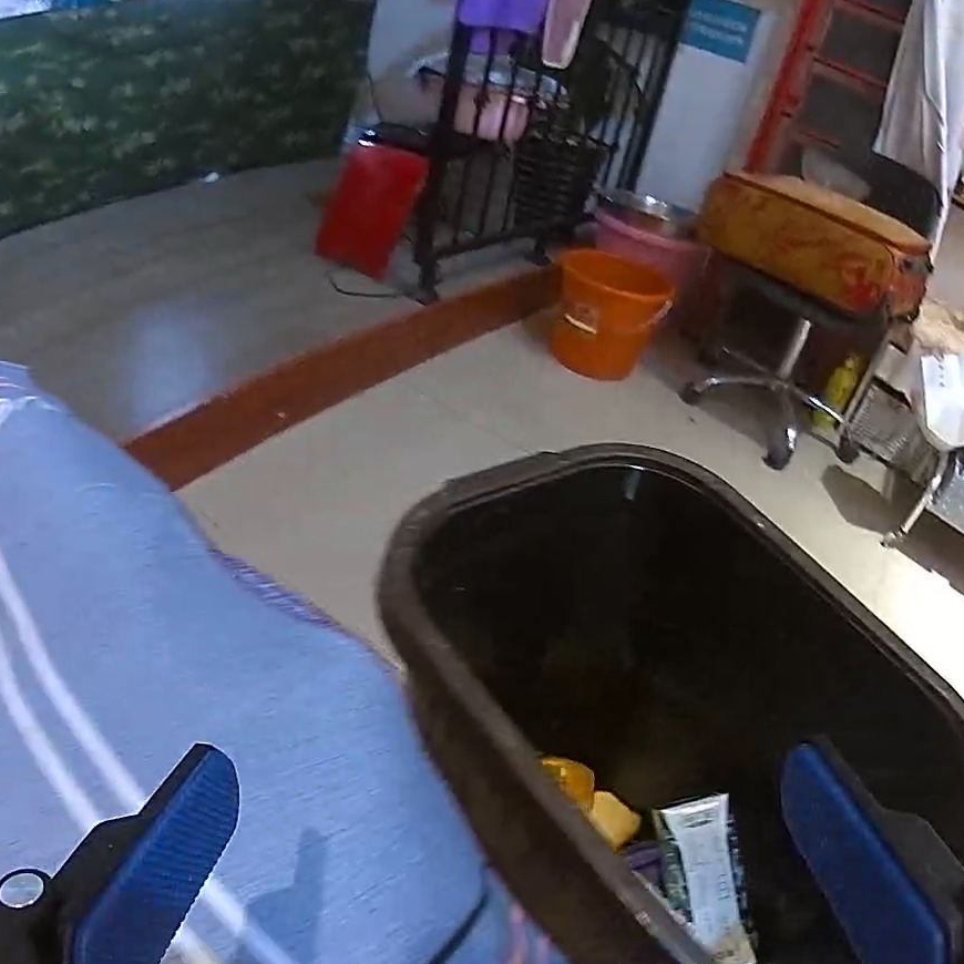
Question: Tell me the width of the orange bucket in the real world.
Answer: Around 23.3 cm across.

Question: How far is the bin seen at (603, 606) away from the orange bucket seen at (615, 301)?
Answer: I'd say 124.2 cm.

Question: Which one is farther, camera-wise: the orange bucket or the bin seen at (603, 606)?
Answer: I think the orange bucket.

